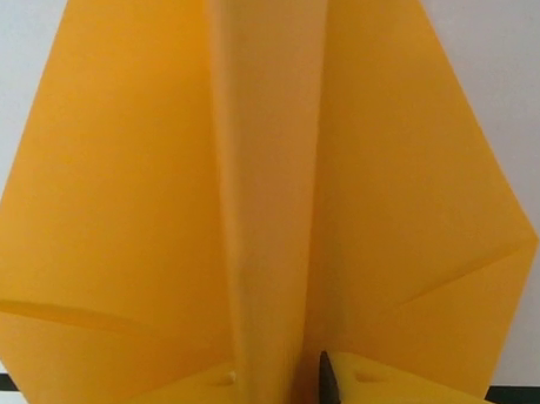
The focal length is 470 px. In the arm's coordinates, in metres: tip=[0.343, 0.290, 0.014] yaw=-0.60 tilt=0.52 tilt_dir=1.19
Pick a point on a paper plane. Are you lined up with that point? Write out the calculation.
Paper plane: at (133, 190)
Where the gripper would land: (294, 377)
Error right in the picture ≈ -0.032 m
Error up in the picture ≈ 0.038 m
Picture right, in the arm's axes = (cos(yaw), sin(yaw)) = (cos(-0.60), sin(-0.60)) = (0.825, -0.565)
Picture up, in the arm's axes = (-sin(yaw), cos(yaw)) = (0.565, 0.825)
Move = error right × picture right + error up × picture up = -0.032 × (0.825, -0.565) + 0.038 × (0.565, 0.825) = (-0.005, 0.049) m
Goal = tip + move = (0.343, 0.290) + (-0.005, 0.049) = (0.338, 0.339) m
Distance to move = √((-0.005)² + 0.049²) = 0.049 m
Lined up (within 0.02 m)? 0.049 ≥ 0.02, so no
